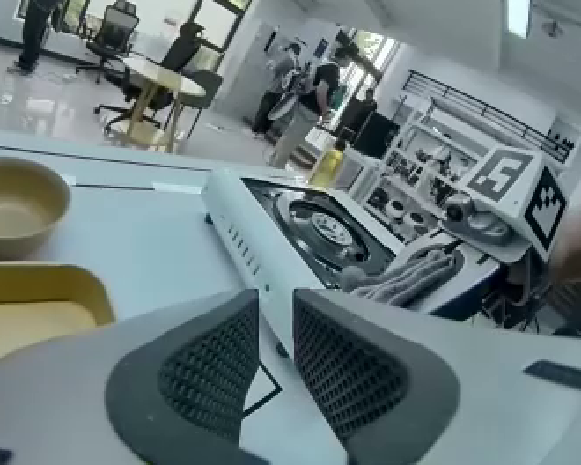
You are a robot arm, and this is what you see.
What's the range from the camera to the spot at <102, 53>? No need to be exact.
Approximately 2.5 metres.
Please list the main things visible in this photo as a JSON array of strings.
["gripper fingers", "portable stove", "bowl", "yellow tray", "grey cloth-like item", "bottle", "white object with black-and-white markers", "round table", "chairs", "shelves", "people", "ceiling light"]
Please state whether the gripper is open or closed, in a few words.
Open, with a narrow gap
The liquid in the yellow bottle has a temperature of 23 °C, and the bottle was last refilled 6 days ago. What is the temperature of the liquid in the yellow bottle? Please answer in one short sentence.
The liquid in the yellow bottle has a temperature of 23 °C.
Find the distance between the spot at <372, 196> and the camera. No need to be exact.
Approximately 4.0 metres.
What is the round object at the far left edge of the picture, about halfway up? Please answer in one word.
Bowl
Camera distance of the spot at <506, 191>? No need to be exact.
Approximately 0.2 metres.
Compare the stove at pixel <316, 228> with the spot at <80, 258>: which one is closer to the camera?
The spot at <80, 258>.
